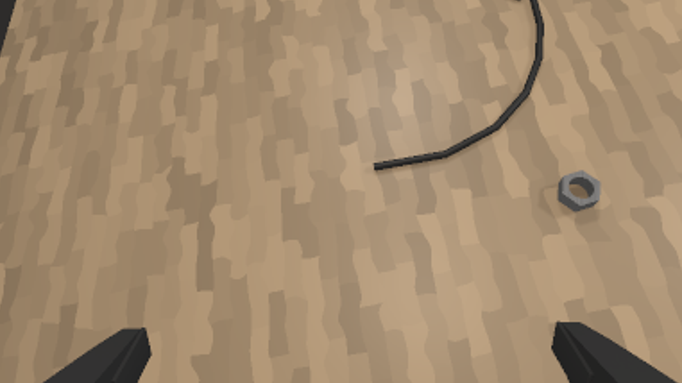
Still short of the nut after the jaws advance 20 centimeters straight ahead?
No
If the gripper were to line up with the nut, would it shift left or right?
Pretty sure it's right.
